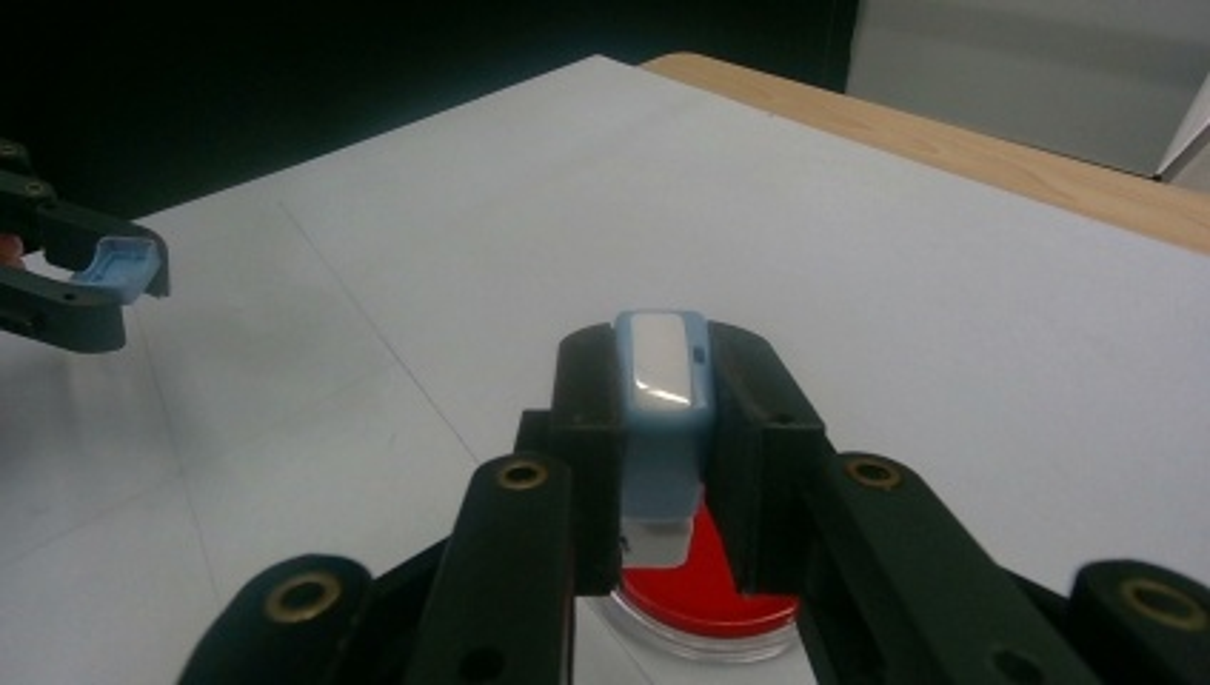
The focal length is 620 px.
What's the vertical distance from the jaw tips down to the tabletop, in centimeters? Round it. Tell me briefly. To bring its tips level with the tabletop, the hand must descend 10 centimetres.
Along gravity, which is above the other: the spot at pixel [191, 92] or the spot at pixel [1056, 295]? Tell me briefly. The one that's higher is the spot at pixel [191, 92].
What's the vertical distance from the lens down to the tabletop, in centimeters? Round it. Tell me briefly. The lens's height over the tabletop is 18 centimetres.
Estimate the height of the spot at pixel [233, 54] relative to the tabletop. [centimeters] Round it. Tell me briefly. Relative to the tabletop, the height of the spot at pixel [233, 54] is 4 centimetres.
